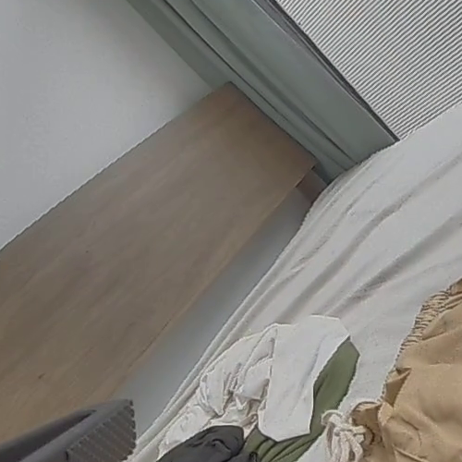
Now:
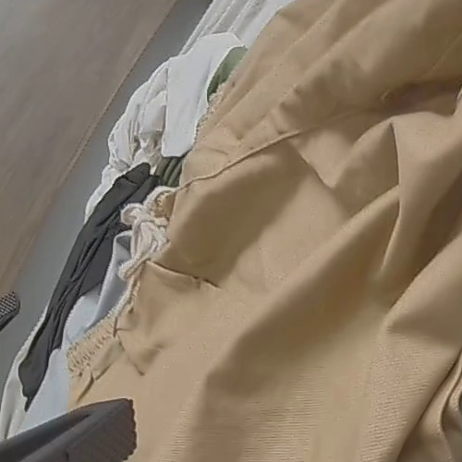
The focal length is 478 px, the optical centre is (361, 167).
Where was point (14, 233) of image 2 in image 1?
[75, 408]
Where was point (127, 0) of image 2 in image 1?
[225, 204]
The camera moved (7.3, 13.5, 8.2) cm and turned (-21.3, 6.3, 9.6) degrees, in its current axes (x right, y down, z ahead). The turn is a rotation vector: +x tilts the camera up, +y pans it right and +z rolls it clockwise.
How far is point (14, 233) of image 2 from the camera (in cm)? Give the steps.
Same point in image 1: (75, 408)
Lens distortion: too large to triangulate
Depth by eye: about 81.3 cm
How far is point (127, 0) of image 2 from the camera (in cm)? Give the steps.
Same point in image 1: (225, 204)
Lens distortion: too large to triangulate
Depth by eye: about 110.1 cm
